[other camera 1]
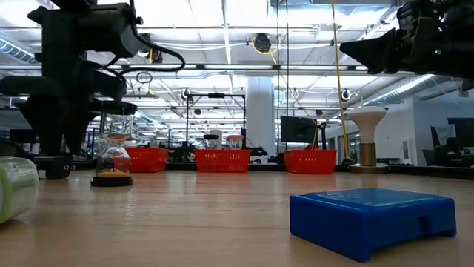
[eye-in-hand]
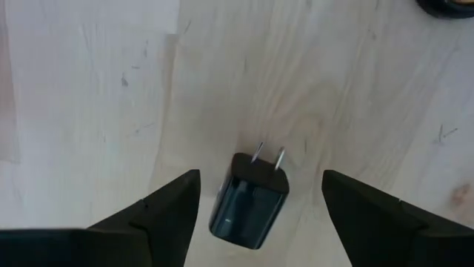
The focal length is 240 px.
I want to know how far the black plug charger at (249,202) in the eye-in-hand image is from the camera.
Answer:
0.12 metres
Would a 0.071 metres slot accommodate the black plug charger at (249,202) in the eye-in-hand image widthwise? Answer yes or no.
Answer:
Yes
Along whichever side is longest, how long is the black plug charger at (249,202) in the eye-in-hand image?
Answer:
0.05 metres
